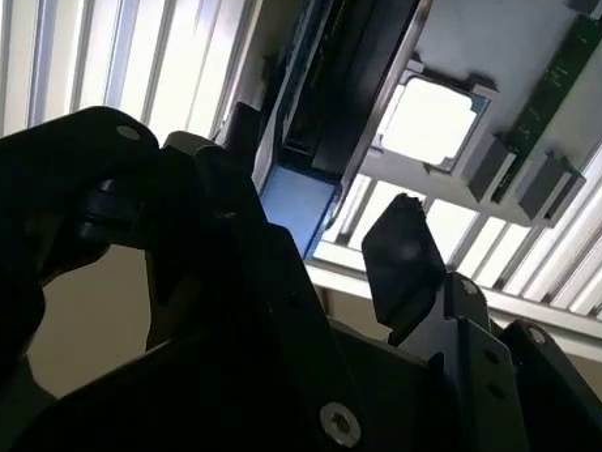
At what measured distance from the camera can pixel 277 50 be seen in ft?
0.88

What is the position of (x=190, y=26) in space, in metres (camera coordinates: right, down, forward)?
(-0.059, -0.106, 0.268)

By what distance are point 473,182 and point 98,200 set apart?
0.832 feet

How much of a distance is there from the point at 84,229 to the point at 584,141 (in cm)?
29.1

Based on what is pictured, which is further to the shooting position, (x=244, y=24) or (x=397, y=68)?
(x=244, y=24)

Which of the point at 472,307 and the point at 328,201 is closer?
the point at 472,307

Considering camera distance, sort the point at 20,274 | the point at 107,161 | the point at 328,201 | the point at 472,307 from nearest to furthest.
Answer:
the point at 20,274
the point at 107,161
the point at 472,307
the point at 328,201

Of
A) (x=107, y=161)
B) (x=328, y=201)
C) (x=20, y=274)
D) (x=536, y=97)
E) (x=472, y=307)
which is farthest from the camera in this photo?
(x=536, y=97)

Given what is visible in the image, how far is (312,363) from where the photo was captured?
0.07m

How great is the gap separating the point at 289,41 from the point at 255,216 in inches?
7.45

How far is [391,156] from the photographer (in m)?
0.30

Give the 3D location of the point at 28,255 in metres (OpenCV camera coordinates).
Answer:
(-0.037, 0.004, 0.071)

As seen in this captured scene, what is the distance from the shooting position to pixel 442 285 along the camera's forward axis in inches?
4.93

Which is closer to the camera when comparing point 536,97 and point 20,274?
point 20,274

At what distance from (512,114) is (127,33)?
216 mm

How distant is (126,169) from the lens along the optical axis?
0.318ft

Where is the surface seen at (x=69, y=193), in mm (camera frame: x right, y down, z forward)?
(-38, -5, 85)

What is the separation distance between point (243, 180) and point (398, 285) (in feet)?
0.17

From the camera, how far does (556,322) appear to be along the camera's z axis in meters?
0.38

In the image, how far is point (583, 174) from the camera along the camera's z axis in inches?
12.39

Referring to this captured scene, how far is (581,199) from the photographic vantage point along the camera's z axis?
1.060 ft

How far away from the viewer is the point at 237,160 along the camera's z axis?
0.428ft

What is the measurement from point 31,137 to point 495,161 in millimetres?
254
